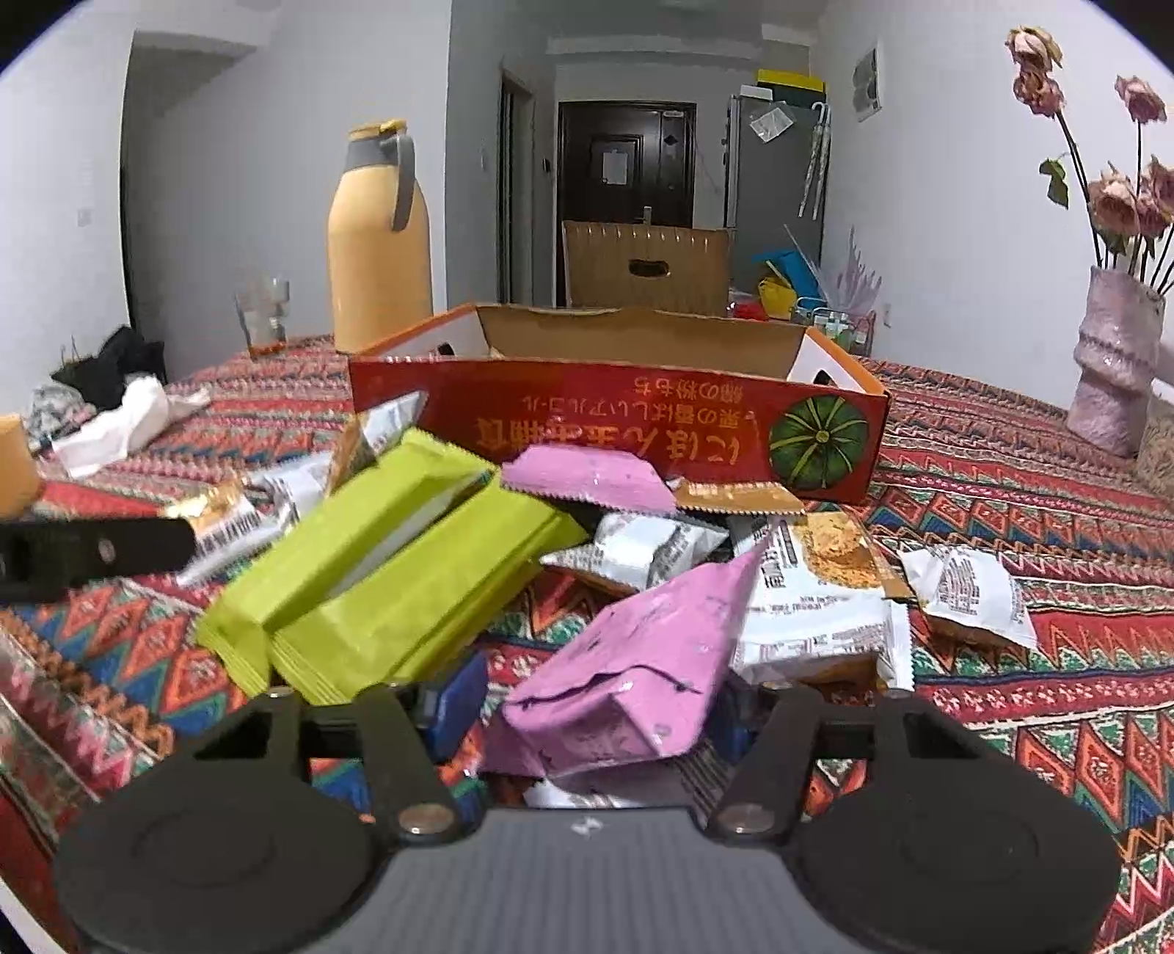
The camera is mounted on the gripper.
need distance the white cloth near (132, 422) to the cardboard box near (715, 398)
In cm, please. 50.4cm
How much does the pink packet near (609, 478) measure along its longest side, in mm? 72mm
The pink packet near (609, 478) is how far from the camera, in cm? 24.2cm
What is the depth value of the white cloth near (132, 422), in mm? 371mm
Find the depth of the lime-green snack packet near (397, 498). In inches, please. 8.6in
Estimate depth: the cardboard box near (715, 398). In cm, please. 28.3cm
